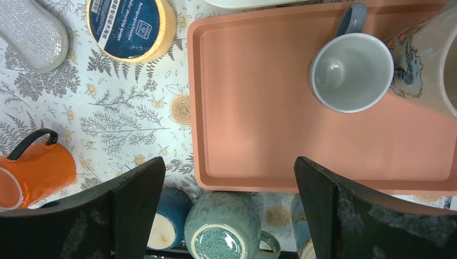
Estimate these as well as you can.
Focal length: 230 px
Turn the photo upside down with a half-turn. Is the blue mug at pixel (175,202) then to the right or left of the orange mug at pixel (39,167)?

left

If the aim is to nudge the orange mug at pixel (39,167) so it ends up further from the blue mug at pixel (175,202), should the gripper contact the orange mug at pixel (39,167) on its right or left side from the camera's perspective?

right

